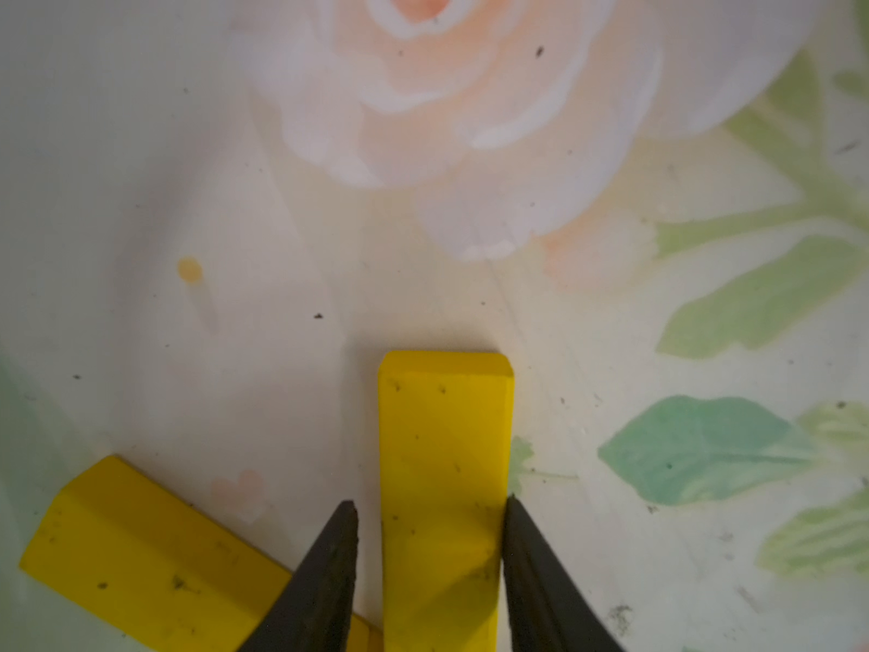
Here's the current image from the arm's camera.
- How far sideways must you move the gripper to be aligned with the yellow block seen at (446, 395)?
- 0.3 cm to the right
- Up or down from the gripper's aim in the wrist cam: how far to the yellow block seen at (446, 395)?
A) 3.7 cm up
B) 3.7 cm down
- A)
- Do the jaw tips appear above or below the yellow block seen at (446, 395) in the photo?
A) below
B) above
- A)
